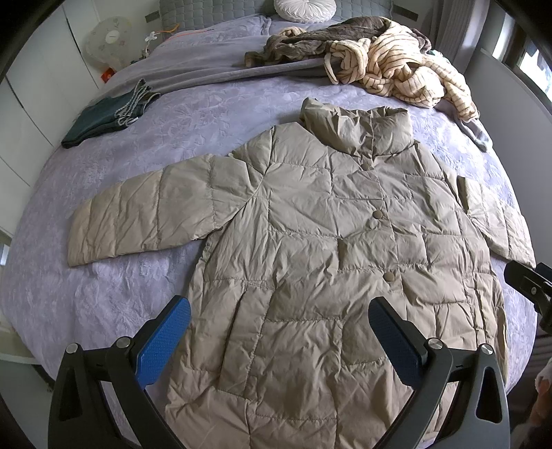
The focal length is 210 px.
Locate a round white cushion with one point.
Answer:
(304, 8)

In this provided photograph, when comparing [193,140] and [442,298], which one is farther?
[193,140]

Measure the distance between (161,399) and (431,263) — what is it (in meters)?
0.407

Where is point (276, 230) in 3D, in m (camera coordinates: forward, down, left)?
(0.278, -0.007, -0.001)

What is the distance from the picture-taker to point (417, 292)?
223 mm

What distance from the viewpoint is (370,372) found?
0.583ft

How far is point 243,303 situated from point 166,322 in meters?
0.161

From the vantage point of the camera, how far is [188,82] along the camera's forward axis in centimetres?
51.9

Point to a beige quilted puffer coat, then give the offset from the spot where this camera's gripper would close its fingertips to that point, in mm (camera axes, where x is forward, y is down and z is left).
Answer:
(310, 241), offset (140, -27, -44)

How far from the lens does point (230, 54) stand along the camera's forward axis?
1.996 feet

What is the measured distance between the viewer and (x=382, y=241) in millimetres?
259

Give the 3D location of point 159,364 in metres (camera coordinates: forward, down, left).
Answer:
(0.072, 0.057, 0.052)

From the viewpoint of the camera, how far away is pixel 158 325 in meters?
0.081

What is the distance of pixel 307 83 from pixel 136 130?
50.4 centimetres

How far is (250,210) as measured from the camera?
0.952 feet

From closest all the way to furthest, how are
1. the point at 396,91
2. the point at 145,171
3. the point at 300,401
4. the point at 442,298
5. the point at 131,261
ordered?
the point at 300,401 → the point at 442,298 → the point at 131,261 → the point at 145,171 → the point at 396,91

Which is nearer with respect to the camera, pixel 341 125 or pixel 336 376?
pixel 336 376

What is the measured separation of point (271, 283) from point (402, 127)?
36.4 centimetres

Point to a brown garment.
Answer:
[310,37]

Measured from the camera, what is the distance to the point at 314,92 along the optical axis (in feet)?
1.559
